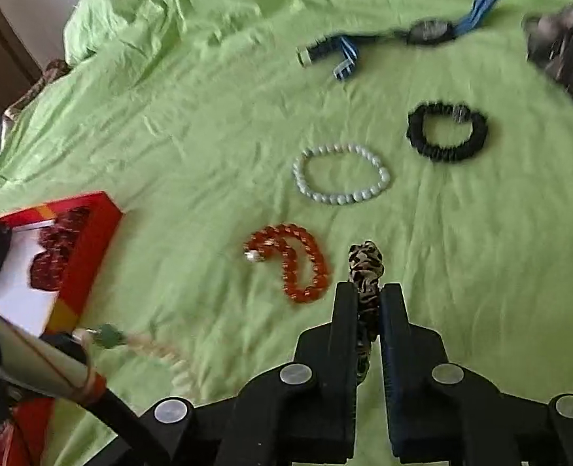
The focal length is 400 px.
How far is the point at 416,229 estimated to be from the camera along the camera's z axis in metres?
0.213

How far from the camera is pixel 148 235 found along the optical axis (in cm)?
31.4

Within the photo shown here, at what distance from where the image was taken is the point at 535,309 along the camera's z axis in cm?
15.6

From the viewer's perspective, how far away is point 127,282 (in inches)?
11.55

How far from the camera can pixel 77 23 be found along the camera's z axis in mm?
642

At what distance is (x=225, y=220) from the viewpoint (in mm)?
281

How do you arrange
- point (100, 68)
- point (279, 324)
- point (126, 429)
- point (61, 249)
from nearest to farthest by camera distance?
point (126, 429)
point (279, 324)
point (61, 249)
point (100, 68)

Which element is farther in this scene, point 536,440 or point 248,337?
point 248,337

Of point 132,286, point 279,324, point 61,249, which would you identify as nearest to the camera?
point 279,324

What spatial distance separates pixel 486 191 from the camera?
20.4 centimetres

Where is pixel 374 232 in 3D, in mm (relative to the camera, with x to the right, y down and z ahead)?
(50, 0, 224)

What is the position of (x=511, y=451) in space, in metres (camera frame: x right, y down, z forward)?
(0.035, 0.038, 0.053)

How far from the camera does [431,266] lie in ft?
0.644

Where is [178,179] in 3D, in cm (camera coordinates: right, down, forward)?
(-9.5, -4.5, 34.0)

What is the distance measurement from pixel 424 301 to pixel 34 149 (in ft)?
2.236

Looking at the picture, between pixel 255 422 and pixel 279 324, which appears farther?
pixel 279 324

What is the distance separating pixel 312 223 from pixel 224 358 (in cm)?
9.8

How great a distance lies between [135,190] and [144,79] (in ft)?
0.845

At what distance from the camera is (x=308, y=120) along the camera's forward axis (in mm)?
307

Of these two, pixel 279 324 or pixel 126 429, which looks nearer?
pixel 126 429

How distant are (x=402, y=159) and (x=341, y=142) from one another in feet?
0.163

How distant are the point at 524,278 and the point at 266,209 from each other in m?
0.167

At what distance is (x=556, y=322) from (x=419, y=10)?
1.057ft
